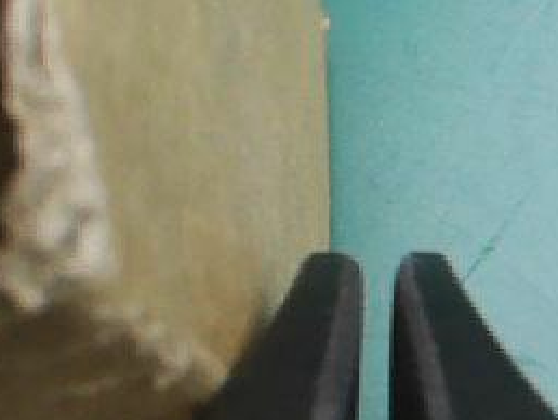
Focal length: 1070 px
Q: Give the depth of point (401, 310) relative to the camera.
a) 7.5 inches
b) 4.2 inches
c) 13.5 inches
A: b
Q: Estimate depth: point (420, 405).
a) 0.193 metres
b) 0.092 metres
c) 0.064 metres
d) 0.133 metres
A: b
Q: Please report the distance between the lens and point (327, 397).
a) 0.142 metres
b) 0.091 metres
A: b
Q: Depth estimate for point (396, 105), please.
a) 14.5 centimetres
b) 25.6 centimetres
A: b
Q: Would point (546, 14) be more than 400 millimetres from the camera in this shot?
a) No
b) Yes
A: a
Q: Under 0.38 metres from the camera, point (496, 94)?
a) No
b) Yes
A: b
